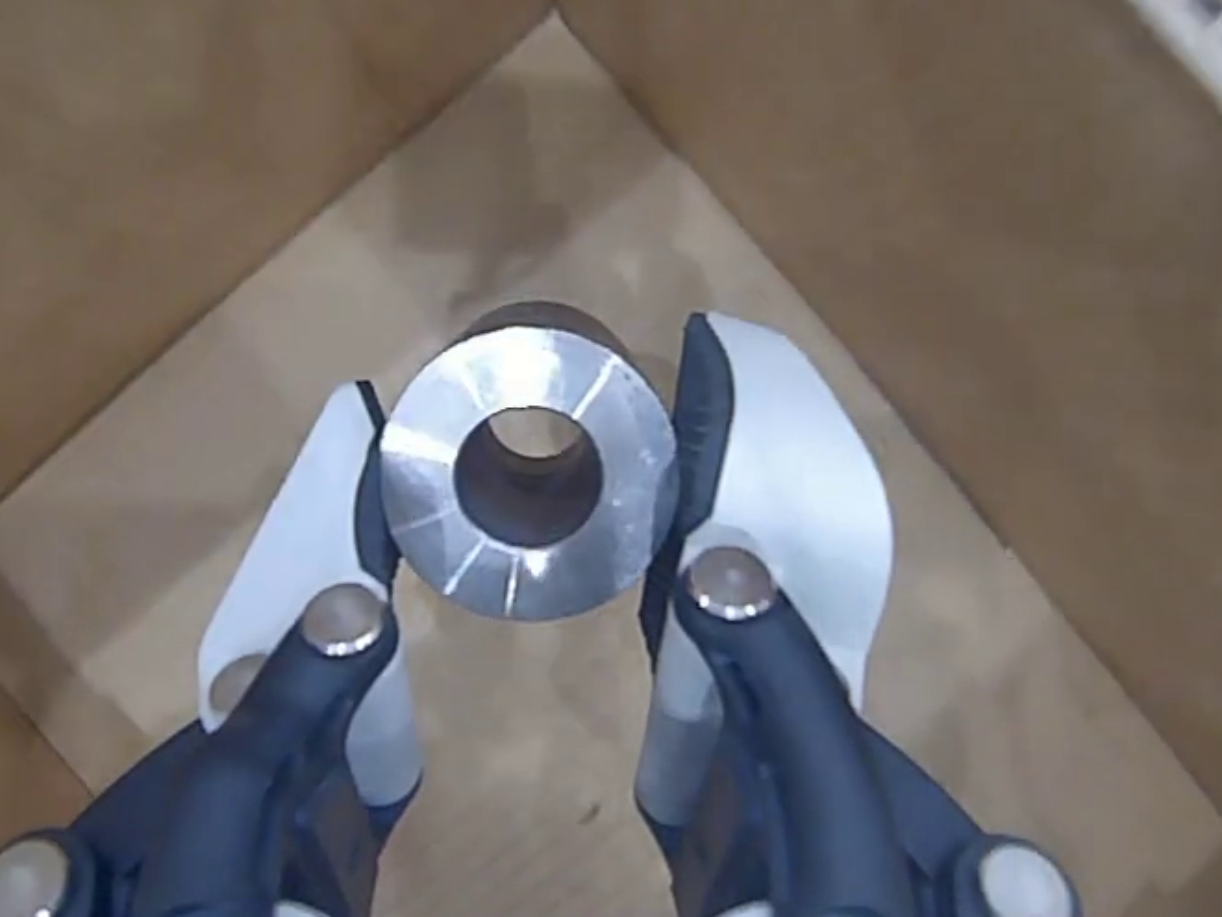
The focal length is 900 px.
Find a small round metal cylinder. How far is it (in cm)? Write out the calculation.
Location: (480, 489)
Opposite edges: (438, 356), (621, 592)
Size in pixels = √((621 - 438)² + (592 - 356)²) = 299 px
Real size ≈ 3.5 cm
Distance = focal length · real size / size in pixels = 900 · 3.5 / 299 = 10.5 cm
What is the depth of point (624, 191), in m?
0.222
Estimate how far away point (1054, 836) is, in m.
0.221
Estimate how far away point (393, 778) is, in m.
0.092
